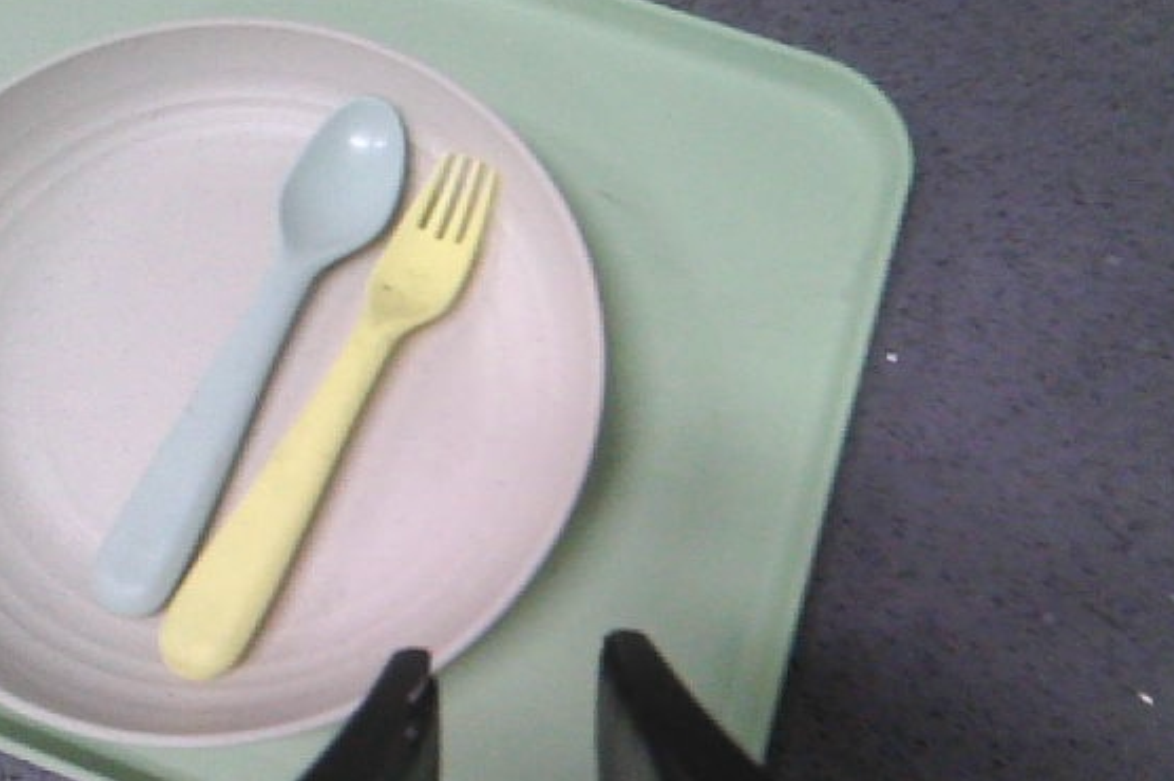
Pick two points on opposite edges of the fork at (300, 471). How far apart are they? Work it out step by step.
True size ≈ 16.2 cm
Opposite edges: (179, 674), (484, 163)
Apparent size = √((484 - 179)² + (674 - 163)²) = 595 px
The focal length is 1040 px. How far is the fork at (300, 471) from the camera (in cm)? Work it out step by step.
Distance from the camera = focal length · true size / apparent size = 1040 · 16.2 / 595 = 28.3 cm
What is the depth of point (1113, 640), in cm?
28.2
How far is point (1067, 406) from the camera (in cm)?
30.3
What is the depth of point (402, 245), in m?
0.297
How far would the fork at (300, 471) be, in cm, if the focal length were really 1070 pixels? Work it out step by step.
Distance from the camera = focal length · true size / apparent size = 1070 · 16.2 / 595 = 29.1 cm
